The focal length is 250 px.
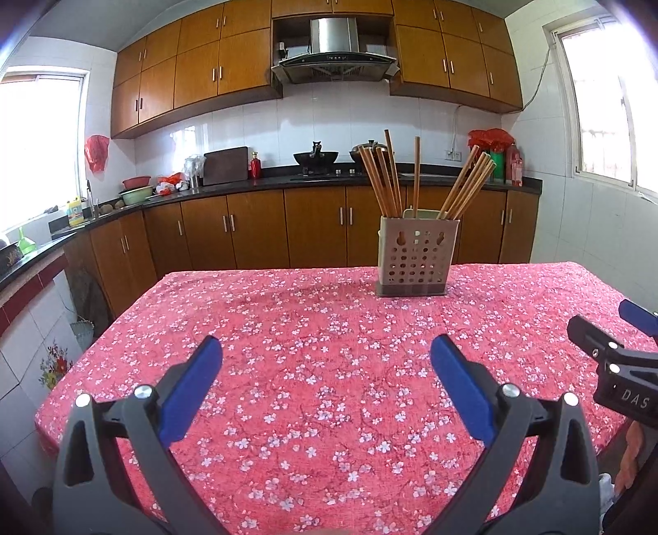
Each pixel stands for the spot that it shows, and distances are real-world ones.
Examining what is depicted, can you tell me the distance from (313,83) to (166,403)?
7.386 ft

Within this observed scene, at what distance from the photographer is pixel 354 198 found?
1.500 m

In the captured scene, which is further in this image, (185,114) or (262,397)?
(185,114)

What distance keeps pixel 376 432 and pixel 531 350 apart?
0.257 metres

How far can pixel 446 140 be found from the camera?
1.814 meters

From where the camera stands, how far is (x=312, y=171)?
1.684 metres

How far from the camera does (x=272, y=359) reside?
297 mm

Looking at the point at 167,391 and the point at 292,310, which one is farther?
the point at 292,310

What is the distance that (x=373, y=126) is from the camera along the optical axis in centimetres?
181.3

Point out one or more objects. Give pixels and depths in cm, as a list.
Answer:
- wok [316, 159]: 156.2 cm
- beige perforated utensil holder [418, 257]: 40.5 cm
- red floral tablecloth [313, 329]: 35.4 cm

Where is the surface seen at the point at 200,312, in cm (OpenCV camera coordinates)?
(-21.9, 7.7, 39.3)

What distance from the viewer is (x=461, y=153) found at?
1.845m

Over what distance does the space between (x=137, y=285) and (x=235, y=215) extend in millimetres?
927

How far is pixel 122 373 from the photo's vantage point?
9.40 inches

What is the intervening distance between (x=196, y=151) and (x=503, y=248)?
271.3cm

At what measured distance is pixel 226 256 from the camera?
1.655 meters

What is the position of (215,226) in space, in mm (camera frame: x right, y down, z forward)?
(-758, -283, 1574)

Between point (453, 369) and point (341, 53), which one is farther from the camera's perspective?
point (341, 53)
